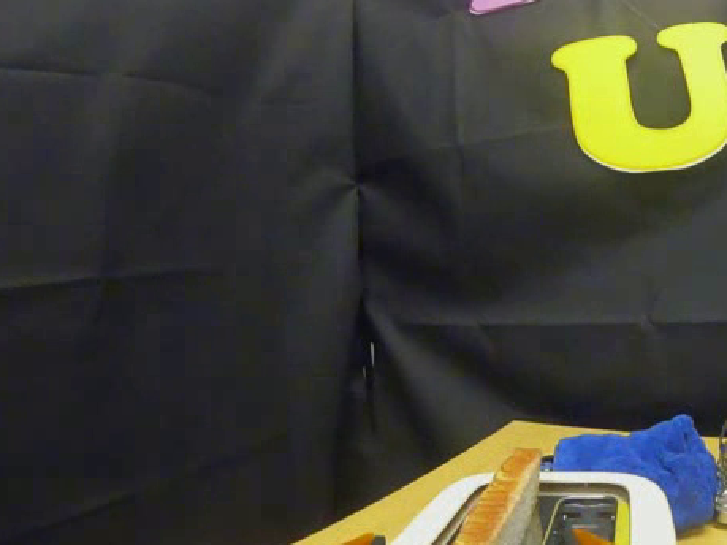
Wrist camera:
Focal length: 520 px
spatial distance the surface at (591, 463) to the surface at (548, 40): 828 mm.
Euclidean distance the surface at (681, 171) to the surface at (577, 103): 229 mm.
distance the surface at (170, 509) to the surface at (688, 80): 1148 mm.
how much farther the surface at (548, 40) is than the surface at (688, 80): 168 mm.
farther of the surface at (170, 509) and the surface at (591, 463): The surface at (170, 509).
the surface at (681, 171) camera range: 680 mm.
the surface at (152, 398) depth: 733 mm.
